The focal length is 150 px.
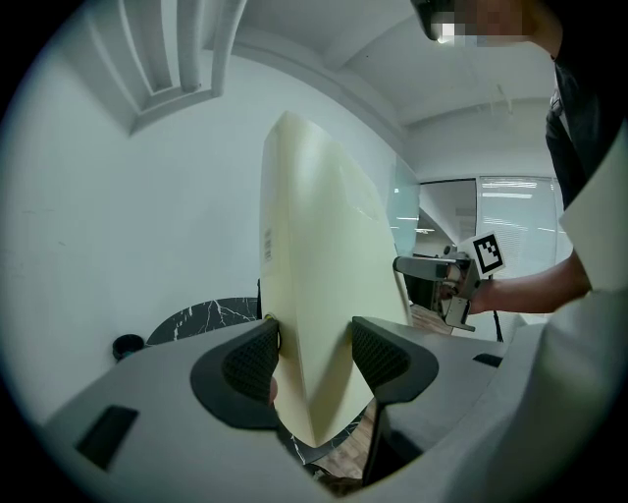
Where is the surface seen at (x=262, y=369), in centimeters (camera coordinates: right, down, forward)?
(-2.8, 6.5, 6.4)

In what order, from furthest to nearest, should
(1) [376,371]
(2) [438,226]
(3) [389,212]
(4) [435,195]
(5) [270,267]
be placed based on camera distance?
(2) [438,226] → (4) [435,195] → (3) [389,212] → (5) [270,267] → (1) [376,371]

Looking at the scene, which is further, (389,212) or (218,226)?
(389,212)

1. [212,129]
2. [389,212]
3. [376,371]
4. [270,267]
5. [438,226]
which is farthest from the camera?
[438,226]

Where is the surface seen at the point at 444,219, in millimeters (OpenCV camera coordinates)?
(3927, -911, 3616)

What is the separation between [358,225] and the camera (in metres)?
0.135

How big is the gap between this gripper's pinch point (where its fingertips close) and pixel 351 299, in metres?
0.025

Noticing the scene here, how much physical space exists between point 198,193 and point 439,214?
5035mm

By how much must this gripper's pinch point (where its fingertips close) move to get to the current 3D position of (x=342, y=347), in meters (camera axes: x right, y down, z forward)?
(0.012, 0.017, -0.016)

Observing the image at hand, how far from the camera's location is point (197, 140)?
685 mm

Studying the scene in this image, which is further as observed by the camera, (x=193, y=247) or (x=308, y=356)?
(x=193, y=247)

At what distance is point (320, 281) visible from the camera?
97mm

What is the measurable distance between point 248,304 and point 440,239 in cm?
628.4

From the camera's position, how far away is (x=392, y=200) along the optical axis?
6.156 feet

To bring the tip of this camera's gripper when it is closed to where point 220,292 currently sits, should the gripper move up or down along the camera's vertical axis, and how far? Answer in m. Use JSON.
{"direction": "down", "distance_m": 0.235}

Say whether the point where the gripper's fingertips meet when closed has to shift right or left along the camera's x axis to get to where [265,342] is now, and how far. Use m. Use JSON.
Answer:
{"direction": "left", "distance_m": 0.034}

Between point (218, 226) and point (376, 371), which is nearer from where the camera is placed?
point (376, 371)

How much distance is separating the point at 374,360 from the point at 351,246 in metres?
0.084

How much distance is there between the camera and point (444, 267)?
0.174 m

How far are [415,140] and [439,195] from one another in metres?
1.728

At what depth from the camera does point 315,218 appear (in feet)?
0.345

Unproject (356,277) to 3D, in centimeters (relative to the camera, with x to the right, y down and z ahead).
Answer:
(3.4, 2.3, 11.8)

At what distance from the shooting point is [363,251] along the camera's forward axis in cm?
13.1

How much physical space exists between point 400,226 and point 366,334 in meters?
2.415

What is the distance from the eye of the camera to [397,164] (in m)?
1.889

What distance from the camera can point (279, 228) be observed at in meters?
0.097

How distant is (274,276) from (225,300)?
2.783ft
